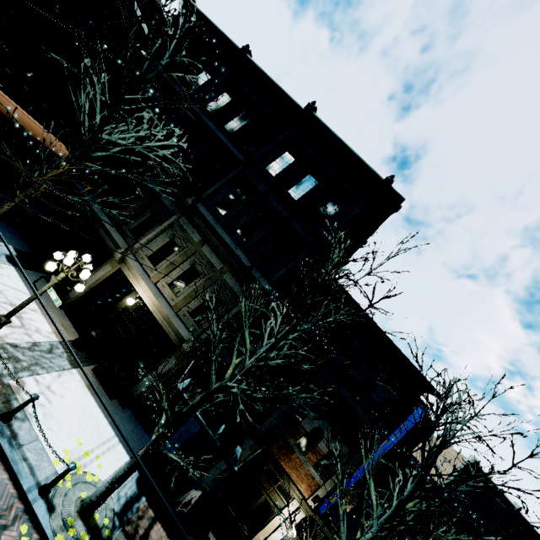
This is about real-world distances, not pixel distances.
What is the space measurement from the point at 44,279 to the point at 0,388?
6248 millimetres

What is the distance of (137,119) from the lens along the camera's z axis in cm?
1403

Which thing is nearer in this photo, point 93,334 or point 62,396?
point 62,396

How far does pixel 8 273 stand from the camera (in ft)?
33.9

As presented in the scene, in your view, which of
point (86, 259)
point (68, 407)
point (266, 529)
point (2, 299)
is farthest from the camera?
point (266, 529)

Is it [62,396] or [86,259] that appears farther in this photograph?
[62,396]

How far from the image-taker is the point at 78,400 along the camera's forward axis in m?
8.98

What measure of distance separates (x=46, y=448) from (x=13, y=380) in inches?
84.6

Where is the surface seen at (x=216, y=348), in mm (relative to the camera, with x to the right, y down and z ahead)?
(-1488, 2190, 7496)

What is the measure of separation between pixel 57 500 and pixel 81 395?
337 cm

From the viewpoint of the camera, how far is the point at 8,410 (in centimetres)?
692

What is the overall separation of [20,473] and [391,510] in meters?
9.12

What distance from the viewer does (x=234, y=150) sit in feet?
42.5

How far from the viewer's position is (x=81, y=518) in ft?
21.6

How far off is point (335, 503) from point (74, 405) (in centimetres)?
974

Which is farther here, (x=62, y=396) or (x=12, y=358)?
(x=62, y=396)

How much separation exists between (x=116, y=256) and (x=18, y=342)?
4.38m

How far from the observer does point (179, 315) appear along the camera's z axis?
11406mm

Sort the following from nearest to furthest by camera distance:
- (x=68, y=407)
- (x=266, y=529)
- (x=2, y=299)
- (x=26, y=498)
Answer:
(x=26, y=498)
(x=68, y=407)
(x=2, y=299)
(x=266, y=529)

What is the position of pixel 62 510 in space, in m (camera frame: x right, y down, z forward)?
(-4.90, 5.67, 6.36)

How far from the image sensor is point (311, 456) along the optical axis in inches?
404

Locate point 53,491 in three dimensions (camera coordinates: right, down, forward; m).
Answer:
(-5.21, 5.33, 6.50)

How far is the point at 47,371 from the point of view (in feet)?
28.7
